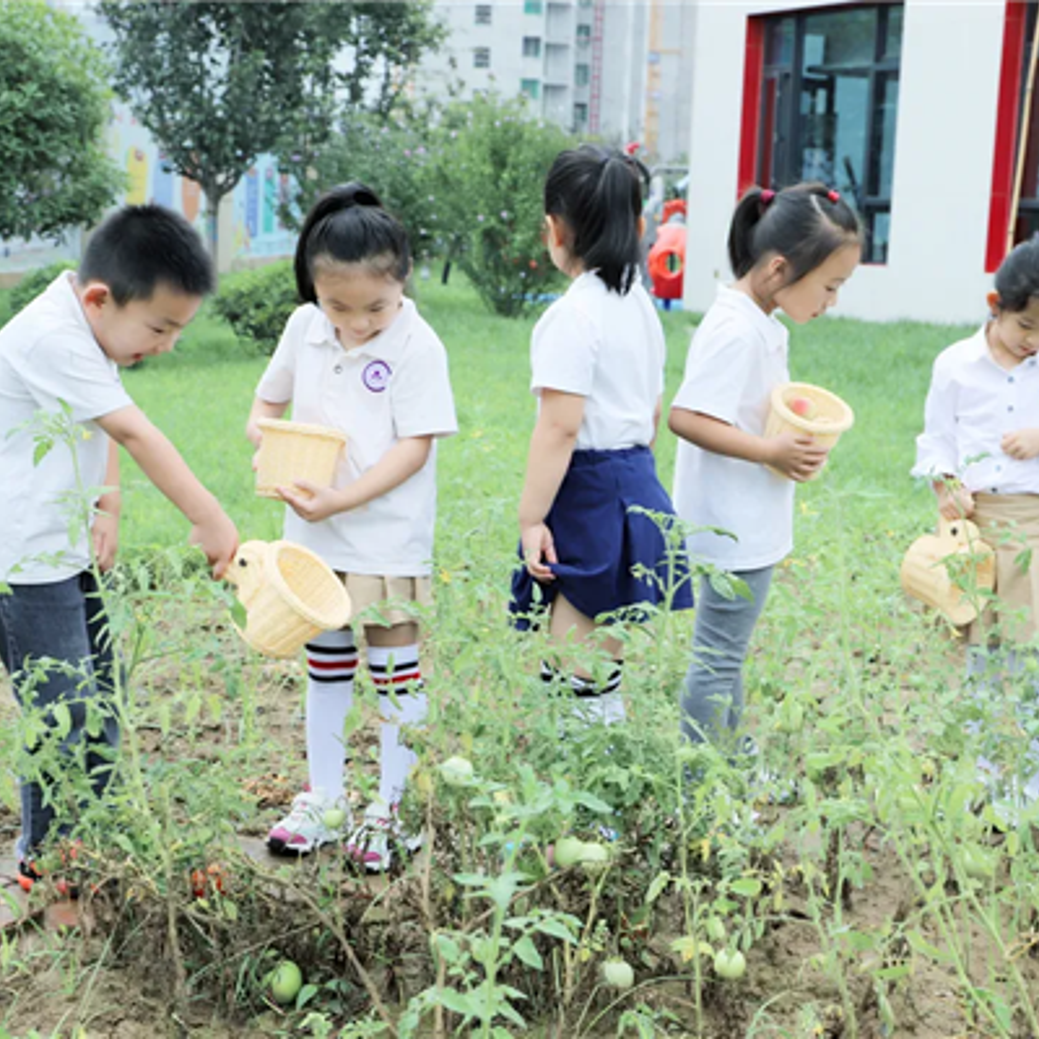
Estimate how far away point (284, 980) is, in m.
2.178
